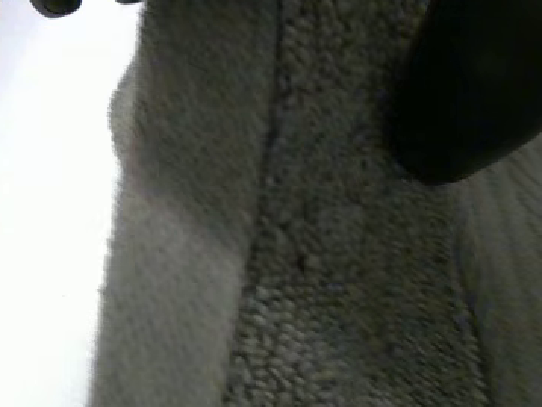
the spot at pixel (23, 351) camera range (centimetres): 27.3
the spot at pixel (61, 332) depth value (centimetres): 26.0
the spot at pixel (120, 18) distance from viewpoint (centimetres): 37.1
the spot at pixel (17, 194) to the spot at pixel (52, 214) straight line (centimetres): 5.1
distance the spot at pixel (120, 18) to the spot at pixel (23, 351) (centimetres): 20.6
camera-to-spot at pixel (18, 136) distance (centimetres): 38.5
